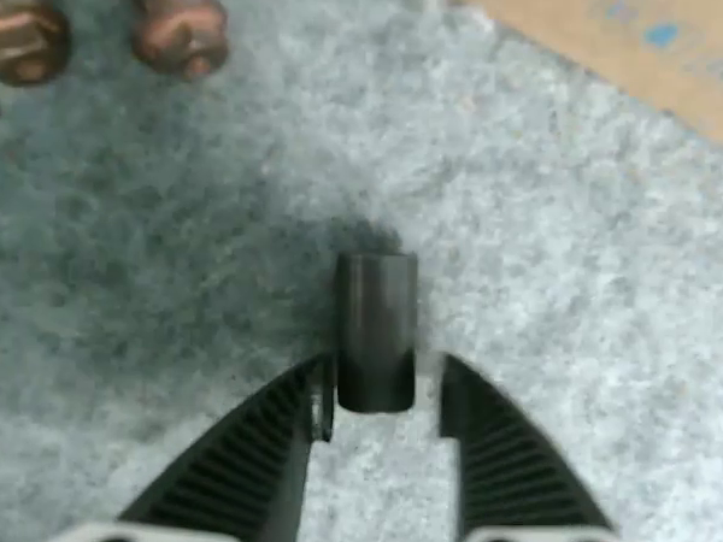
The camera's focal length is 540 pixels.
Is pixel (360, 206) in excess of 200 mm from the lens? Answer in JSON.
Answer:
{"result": false}
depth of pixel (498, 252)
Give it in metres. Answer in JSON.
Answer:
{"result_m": 0.127}
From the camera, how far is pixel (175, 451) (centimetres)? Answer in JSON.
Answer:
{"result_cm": 12.5}
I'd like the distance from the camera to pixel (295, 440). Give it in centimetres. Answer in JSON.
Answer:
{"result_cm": 10.2}
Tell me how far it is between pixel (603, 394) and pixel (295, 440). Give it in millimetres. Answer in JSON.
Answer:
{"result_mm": 76}
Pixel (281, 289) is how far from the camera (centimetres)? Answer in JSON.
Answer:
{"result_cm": 12.4}
